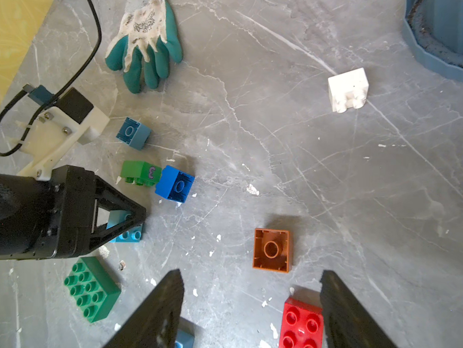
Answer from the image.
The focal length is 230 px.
Q: Which way should I jog the tool to line it up with the small green brick at (x=93, y=289), left or right? Reply in plain English.
A: In this image, the small green brick at (x=93, y=289) sits on the gripper's left.
Q: Which way should I jog the tool to line it up with the blue brick at (x=174, y=186), left or right? Reply in plain English.
A: In this image, the blue brick at (x=174, y=186) sits on the gripper's left.
Q: How far is the blue brick at (x=174, y=186) beyond where the jaws currently end, along the gripper axis? In centimetres, please. Reply in plain English.
A: The blue brick at (x=174, y=186) lies ahead of the gripper tips, along the gripper axis, by 15.0 centimetres.
Q: Which direction, up or down in its own view, must the hand go to point right at the small green brick at (x=93, y=289)? Reply in plain English.
A: In image space, the end effector points at the small green brick at (x=93, y=289) after moving down.
